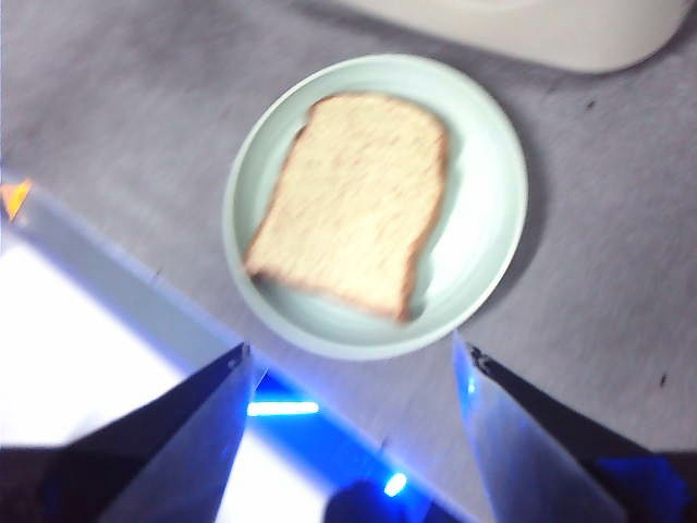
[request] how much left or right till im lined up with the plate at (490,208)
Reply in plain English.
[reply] From here, 8 cm right.
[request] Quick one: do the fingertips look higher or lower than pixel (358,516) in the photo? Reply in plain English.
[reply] In the photo, the fingertips appear higher than pixel (358,516).
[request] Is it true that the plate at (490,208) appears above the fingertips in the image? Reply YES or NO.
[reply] YES.
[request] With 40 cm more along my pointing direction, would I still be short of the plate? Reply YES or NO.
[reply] NO.
